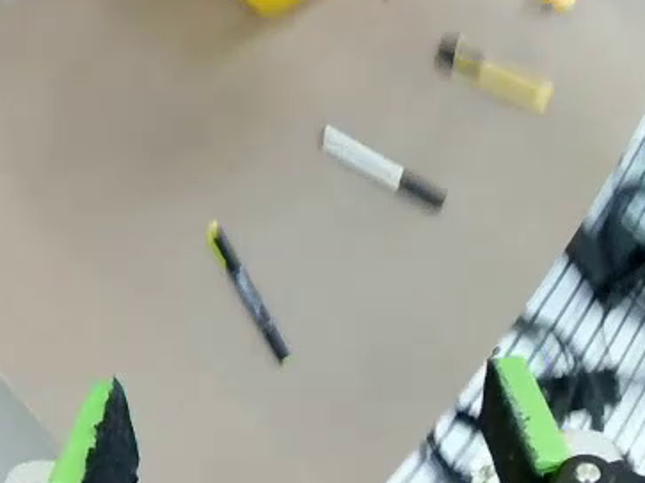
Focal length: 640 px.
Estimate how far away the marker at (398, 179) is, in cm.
63.5
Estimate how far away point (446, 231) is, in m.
0.610
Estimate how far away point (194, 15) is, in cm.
65.0
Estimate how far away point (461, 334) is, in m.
0.571
